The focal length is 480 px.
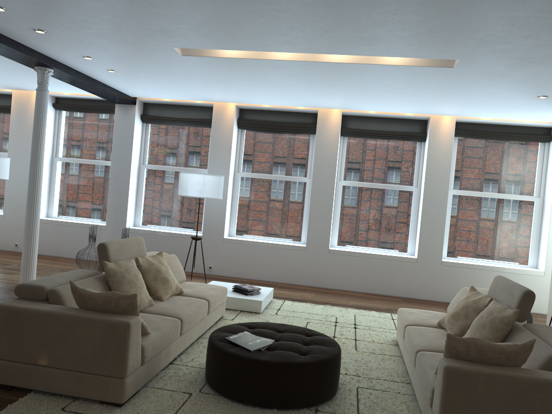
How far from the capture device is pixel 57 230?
8.87 meters

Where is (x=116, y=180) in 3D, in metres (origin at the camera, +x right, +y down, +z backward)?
(-2.89, -0.48, -8.67)

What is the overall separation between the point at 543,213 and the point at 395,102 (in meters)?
3.21

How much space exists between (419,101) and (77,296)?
5.27 metres

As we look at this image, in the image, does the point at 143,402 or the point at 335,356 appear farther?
the point at 335,356

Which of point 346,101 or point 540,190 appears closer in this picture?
point 346,101

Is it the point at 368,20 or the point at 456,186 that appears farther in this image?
the point at 456,186

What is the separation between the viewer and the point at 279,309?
20.5 ft

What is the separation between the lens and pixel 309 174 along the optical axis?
27.9 feet

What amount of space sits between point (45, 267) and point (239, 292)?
3.64m

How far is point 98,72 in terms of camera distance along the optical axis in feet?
22.1

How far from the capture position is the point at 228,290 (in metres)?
6.31

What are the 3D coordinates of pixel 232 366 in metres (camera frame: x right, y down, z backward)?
(-0.30, 1.12, -3.35)

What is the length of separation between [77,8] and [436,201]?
19.3 feet

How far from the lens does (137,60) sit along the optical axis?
5868 mm

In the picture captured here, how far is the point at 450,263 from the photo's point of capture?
778cm

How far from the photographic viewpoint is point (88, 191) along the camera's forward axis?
9121 mm

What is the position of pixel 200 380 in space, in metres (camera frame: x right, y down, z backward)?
(-0.58, 1.33, -3.68)

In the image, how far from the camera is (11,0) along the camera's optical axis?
4213mm

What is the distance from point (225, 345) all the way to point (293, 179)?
526 centimetres

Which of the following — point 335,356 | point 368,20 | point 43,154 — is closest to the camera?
point 335,356

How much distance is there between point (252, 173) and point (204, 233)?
138 centimetres

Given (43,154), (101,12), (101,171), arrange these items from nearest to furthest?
(101,12), (43,154), (101,171)
